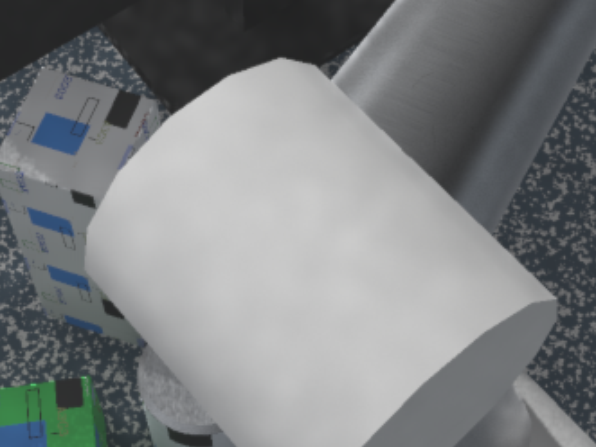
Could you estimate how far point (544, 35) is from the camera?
50.2 cm

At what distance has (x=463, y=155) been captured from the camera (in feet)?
1.446

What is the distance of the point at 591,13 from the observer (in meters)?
0.539

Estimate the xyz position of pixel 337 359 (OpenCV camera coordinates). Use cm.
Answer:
(1.1, 3.6, 37.2)

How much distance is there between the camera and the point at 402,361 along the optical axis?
367mm

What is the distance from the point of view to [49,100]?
775 mm

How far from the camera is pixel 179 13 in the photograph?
1.038 metres

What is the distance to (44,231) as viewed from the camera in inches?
31.85

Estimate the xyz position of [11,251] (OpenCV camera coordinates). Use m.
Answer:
(-0.197, 0.019, 0.955)

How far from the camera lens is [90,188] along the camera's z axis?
29.48 inches

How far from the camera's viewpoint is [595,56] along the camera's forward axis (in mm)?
1033
